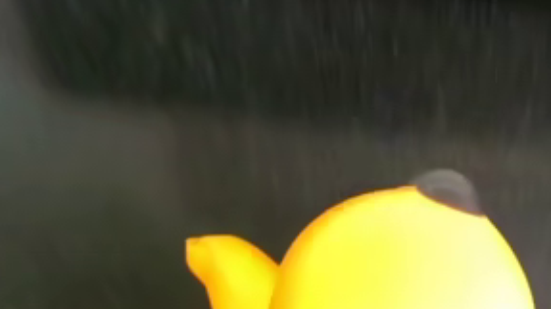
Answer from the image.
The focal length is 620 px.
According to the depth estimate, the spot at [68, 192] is 28.5 cm from the camera.
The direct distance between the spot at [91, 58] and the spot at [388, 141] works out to 14.7 cm.
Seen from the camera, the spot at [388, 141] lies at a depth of 27.3 cm.
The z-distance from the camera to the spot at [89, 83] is 30.7 cm.
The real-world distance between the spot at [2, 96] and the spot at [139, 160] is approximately 7.6 cm.
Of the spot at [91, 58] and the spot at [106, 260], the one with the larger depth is the spot at [91, 58].
